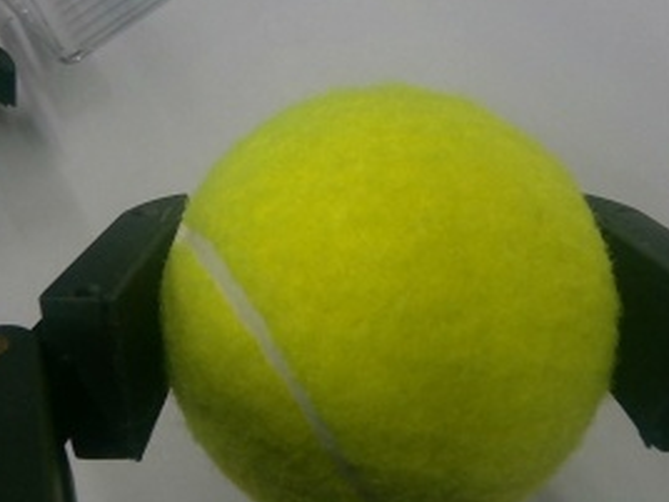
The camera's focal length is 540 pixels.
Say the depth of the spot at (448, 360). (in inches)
2.5
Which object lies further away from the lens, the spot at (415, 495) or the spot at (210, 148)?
spot at (210, 148)
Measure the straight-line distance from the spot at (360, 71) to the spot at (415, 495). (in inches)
7.4
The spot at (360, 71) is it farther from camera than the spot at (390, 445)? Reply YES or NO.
YES
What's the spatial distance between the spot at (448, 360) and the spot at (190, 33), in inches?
9.5
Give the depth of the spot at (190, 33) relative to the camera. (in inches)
10.2
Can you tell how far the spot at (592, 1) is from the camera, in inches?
8.2
